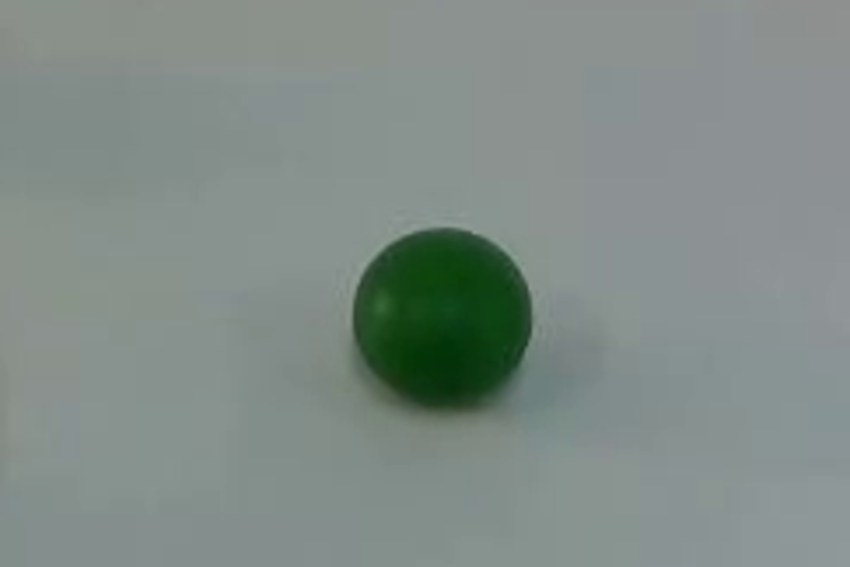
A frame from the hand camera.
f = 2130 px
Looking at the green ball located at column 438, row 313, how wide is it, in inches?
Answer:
The green ball located at column 438, row 313 measures 1.7 inches across.
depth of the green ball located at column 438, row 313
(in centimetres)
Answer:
The range from the camera to the green ball located at column 438, row 313 is 51.4 centimetres.
